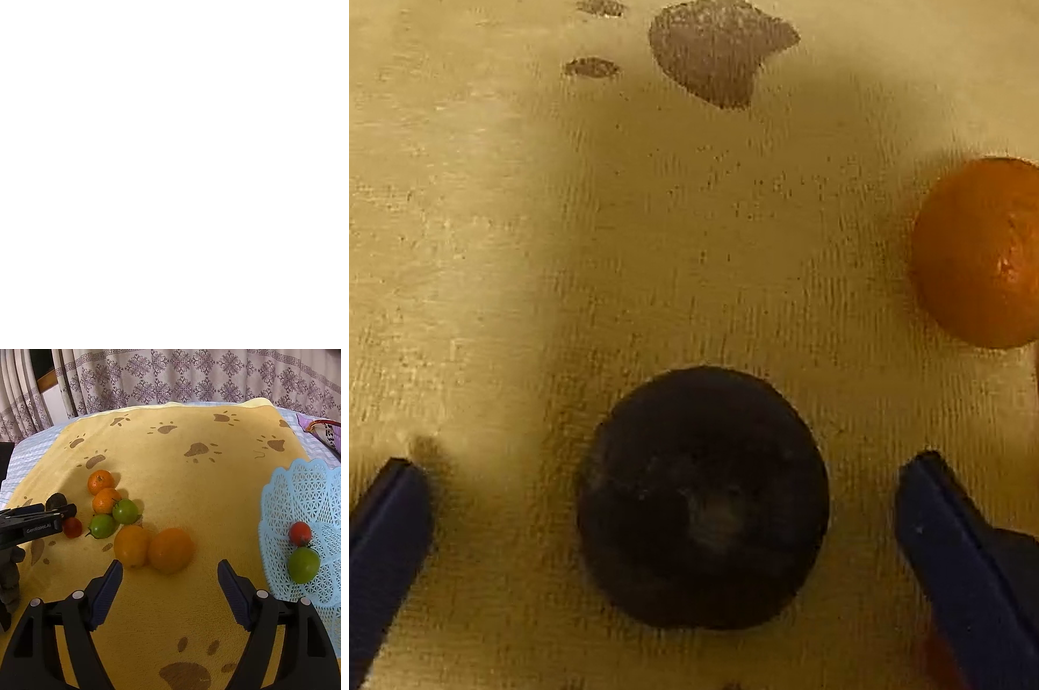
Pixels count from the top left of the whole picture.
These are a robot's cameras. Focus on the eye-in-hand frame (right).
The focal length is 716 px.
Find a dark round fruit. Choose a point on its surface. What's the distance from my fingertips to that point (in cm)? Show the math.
Where the fingertips would meet: pixel (662, 459), depth ≈ 13.1 cm
Dark round fruit: pixel (703, 495), depth ≈ 9.5 cm
Forward = object depth − fingertip depth = 9.5 − 13.1 = -3.6 cm
Right of the fingertips ≈ 0.6 cm
Down from the fingertips ≈ -0.4 cm
Distance = √(forward² + right² + down²) = √((-3.6)² + 0.6² + (-0.4)²) = 3.7 cm
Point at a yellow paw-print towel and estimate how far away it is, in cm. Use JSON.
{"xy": [556, 205], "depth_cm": 14.5}
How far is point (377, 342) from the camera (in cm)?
12.7
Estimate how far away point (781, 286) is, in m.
0.14
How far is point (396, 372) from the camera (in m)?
0.12
